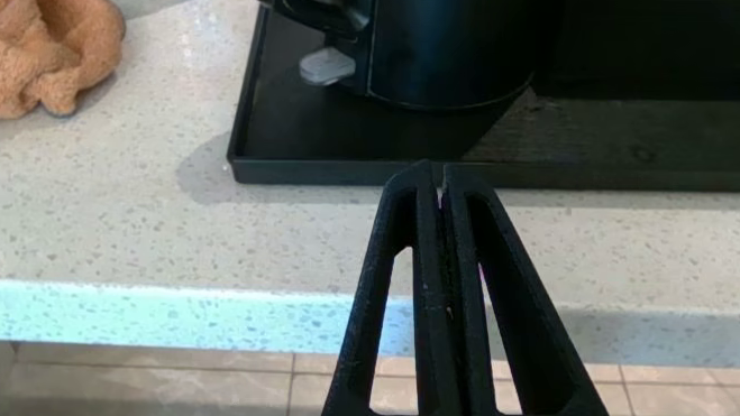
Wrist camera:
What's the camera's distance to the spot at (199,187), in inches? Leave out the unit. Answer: 15.4
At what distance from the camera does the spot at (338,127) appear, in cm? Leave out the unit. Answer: 43.3
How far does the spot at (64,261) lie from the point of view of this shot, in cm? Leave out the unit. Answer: 35.0
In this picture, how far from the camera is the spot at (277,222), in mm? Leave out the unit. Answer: 374
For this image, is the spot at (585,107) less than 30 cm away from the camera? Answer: Nope.
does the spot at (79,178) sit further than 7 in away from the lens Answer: Yep.
